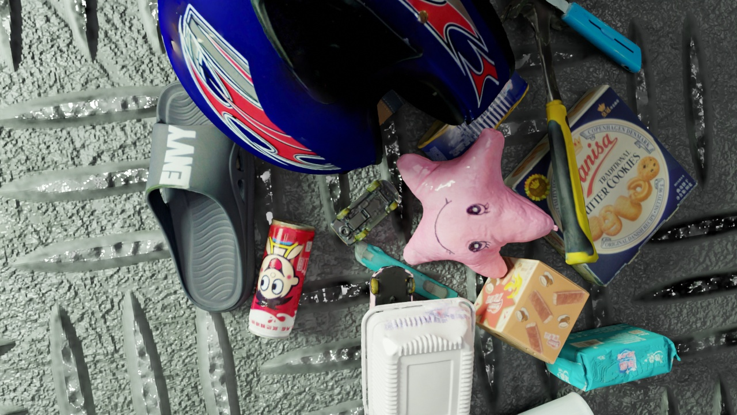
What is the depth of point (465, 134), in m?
0.61
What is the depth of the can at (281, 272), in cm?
61.8
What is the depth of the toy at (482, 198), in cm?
59.2
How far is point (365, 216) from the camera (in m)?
0.62
